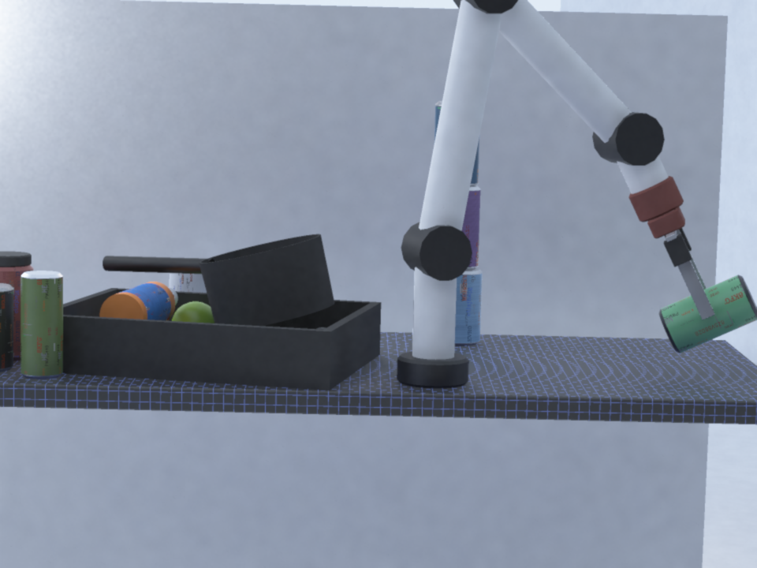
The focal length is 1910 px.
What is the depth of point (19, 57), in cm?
303.3
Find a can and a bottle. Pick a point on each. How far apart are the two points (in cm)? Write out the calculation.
Can: at (42, 324), depth: about 242.6 cm
Bottle: at (142, 303), depth: about 249.5 cm
Gap in the image plane: about 12.1 cm
Depth gap = 249.5 - 242.6 = 6.9 cm
Total distance = sqrt(gap in the image plane^2 + depth gap^2) = sqrt(12.1^2 + 6.9^2) = 13.9 cm
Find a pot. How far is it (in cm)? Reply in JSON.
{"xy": [251, 279], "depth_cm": 252.1}
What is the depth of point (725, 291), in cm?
255.9
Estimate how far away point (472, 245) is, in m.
2.797
